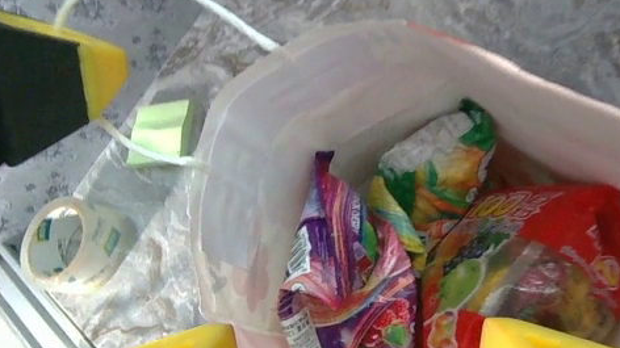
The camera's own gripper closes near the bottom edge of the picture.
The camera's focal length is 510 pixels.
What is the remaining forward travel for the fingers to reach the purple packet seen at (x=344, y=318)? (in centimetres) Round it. 15
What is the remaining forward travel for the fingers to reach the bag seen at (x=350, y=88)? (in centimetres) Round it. 20
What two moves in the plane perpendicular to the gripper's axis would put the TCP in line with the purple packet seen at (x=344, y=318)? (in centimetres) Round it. left by 1 / down by 13
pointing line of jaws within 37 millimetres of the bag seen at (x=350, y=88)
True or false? true
